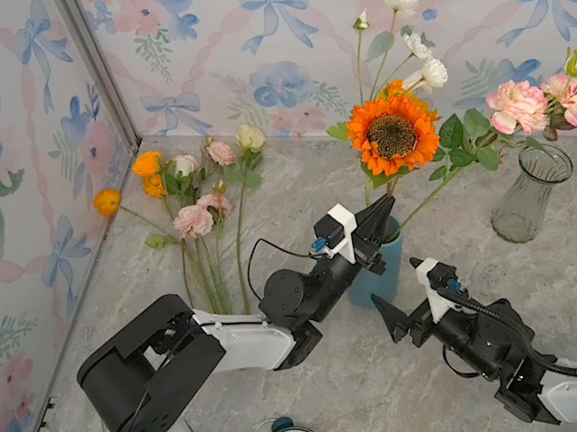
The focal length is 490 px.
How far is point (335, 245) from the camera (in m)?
0.61
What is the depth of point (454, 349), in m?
0.70
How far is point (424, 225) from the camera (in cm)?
107.7
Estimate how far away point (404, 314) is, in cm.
70.5
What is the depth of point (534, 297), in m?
0.97
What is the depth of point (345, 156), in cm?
120.0
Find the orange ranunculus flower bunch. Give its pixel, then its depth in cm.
(146, 164), 111.3 cm
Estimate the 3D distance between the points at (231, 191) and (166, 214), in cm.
15.0
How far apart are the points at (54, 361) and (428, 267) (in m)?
0.75
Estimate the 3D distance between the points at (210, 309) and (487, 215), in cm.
62.6
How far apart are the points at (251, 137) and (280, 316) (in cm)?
65.2
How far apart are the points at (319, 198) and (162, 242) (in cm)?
35.4
